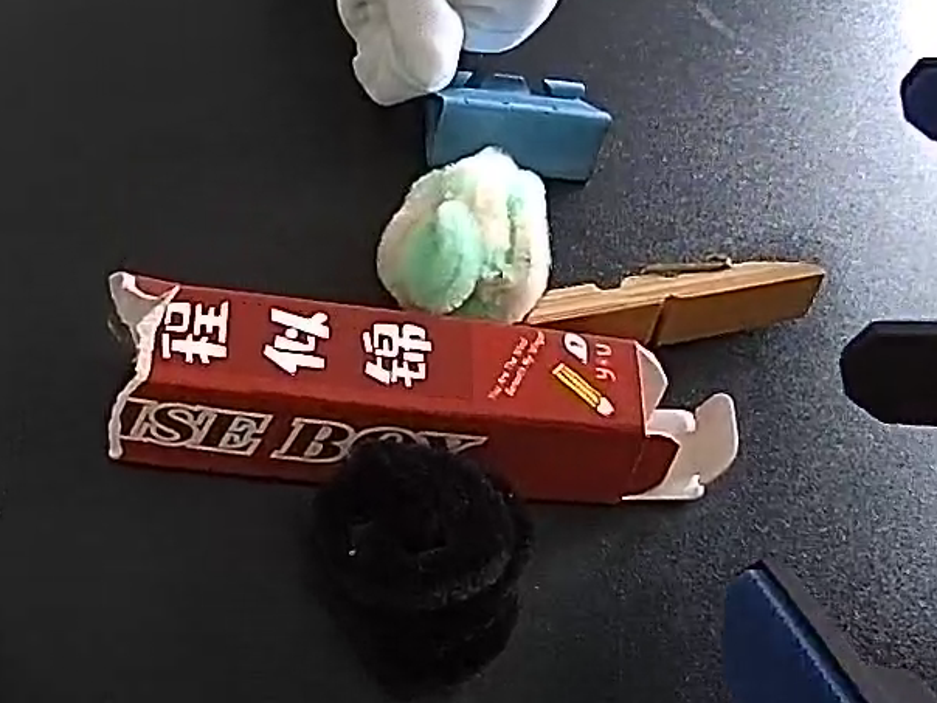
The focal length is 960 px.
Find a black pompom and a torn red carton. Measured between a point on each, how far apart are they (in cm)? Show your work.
Black pompom: pixel (424, 537), depth ≈ 12.0 cm
Torn red carton: pixel (244, 382), depth ≈ 12.8 cm
Offset in the image plane ≈ 3.1 cm
Depth offset = 12.8 - 12.0 = 0.8 cm
Total distance = sqrt(offset in the image plane^2 + depth offset^2) = sqrt(3.1^2 + 0.8^2) = 3.2 cm
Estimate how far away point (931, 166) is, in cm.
19.4
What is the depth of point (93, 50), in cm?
17.4
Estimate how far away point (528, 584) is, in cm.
13.4
